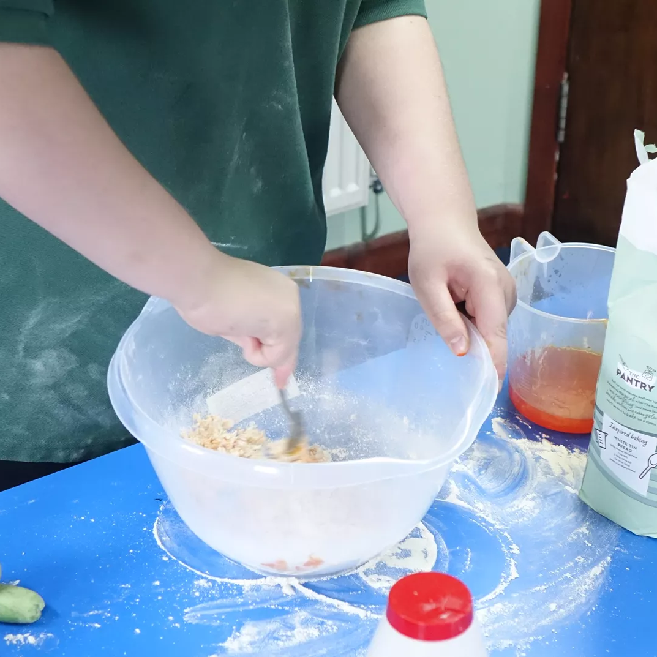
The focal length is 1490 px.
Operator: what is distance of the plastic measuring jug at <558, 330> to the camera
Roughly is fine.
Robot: ~112 centimetres.
